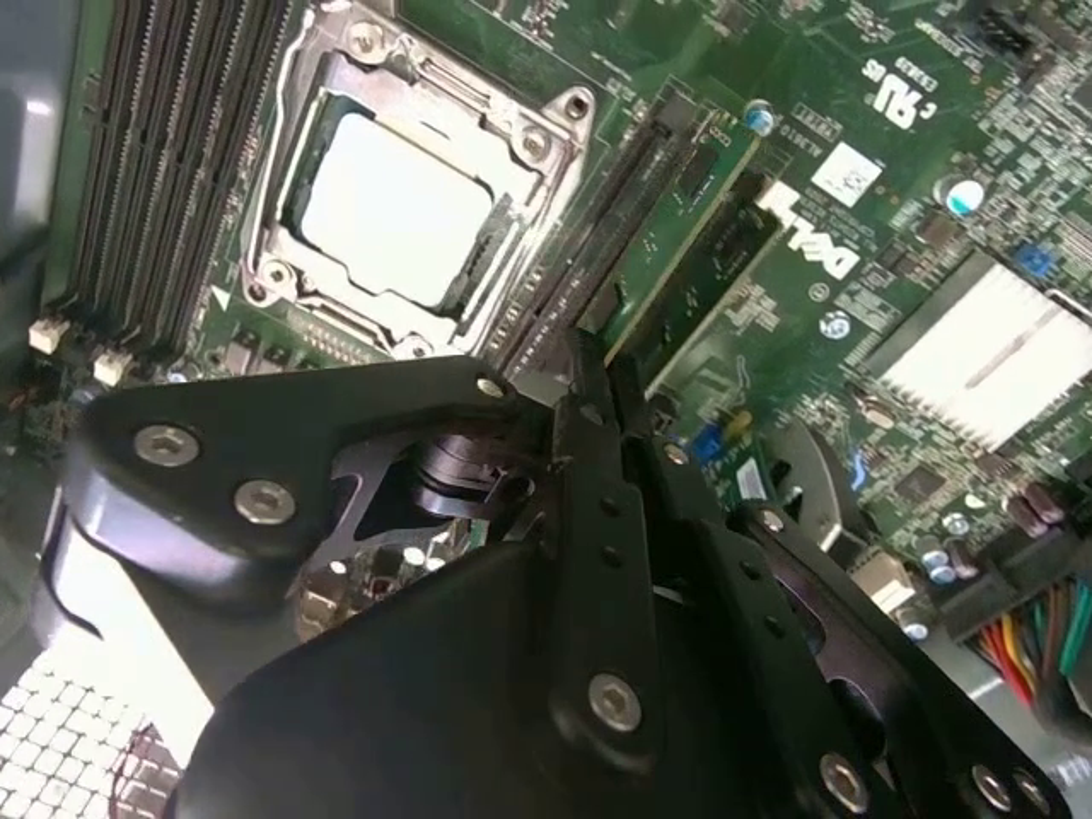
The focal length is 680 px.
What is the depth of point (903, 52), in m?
0.154
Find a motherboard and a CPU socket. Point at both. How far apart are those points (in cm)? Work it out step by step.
Motherboard: at (809, 205), depth ≈ 17.5 cm
CPU socket: at (415, 195), depth ≈ 17.6 cm
Offset in the image plane ≈ 10.3 cm
Depth offset = 17.6 − 17.5 = 0.1 cm
Straight-line distance = √(offset in the image plane² + depth offset²) = √(10.3² + 0.1²) = 10.3 cm
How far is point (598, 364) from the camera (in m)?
0.154
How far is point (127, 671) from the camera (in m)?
0.073
